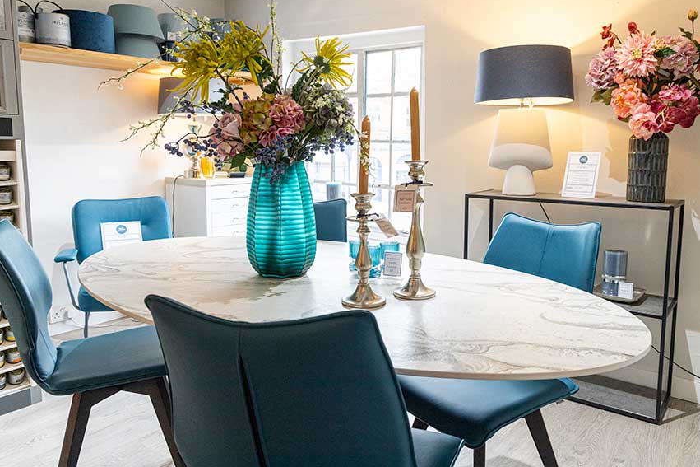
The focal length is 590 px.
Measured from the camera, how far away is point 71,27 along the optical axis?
10.6 ft

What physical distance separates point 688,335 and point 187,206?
306 centimetres

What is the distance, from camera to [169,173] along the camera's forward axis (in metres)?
4.19

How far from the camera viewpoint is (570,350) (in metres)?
1.18

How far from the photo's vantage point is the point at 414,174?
1474 mm

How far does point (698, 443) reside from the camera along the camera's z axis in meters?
2.34

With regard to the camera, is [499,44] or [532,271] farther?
[499,44]

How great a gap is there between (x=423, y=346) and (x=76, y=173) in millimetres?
3136

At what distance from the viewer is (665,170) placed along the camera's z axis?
2.46 meters

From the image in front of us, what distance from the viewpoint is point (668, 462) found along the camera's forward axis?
2194 millimetres

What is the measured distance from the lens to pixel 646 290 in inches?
109

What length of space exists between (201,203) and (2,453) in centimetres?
202

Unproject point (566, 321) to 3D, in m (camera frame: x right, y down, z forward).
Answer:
(0.50, 0.21, 1.37)

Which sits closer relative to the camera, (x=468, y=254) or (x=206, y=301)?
(x=206, y=301)

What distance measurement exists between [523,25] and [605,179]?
0.89m

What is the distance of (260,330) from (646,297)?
2330mm

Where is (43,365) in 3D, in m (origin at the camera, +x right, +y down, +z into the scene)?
(-0.87, 0.37, 1.66)

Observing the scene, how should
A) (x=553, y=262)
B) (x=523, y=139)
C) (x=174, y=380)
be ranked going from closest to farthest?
(x=174, y=380) < (x=553, y=262) < (x=523, y=139)

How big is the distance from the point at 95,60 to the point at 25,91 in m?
0.42

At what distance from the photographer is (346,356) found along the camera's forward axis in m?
0.91

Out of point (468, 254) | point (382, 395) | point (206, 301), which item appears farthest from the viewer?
point (468, 254)

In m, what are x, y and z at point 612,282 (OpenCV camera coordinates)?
(1.17, 0.22, 2.64)
